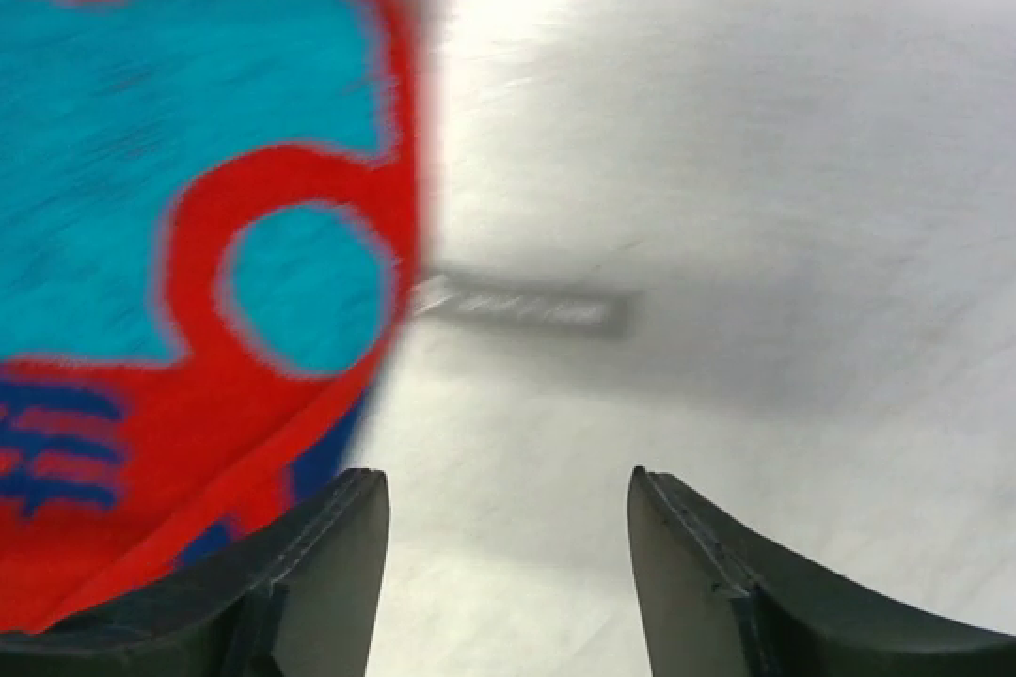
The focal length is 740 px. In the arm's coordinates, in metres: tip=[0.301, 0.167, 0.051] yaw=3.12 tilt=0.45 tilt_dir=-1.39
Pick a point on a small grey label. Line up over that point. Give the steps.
Small grey label: at (446, 292)
Spot straight below the gripper: (515, 373)
Offset right in the picture ≈ -0.017 m
Offset up in the picture ≈ 0.022 m
Picture right, in the arm's axes = (cos(yaw), sin(yaw)) = (cos(3.12), sin(3.12)) = (-1.000, 0.022)
Picture up, in the arm's axes = (-sin(yaw), cos(yaw)) = (-0.022, -1.000)
Move = offset right × picture right + offset up × picture up = -0.017 × (-1.000, 0.022) + 0.022 × (-0.022, -1.000) = (0.017, -0.022) m
Goal = tip + move = (0.301, 0.167) + (0.017, -0.022) = (0.318, 0.145) m
Length of the move = √(0.017² + (-0.022)²) = 0.028 m
Already lined up (within 0.02 m)? 0.028 ≥ 0.02, so no
